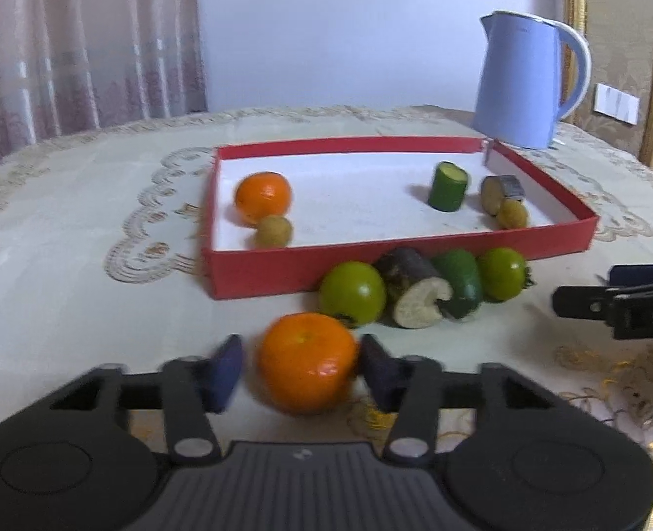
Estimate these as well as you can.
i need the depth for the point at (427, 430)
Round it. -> 0.07 m
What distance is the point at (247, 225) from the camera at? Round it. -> 0.27 m
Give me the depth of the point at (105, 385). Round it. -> 0.08 m
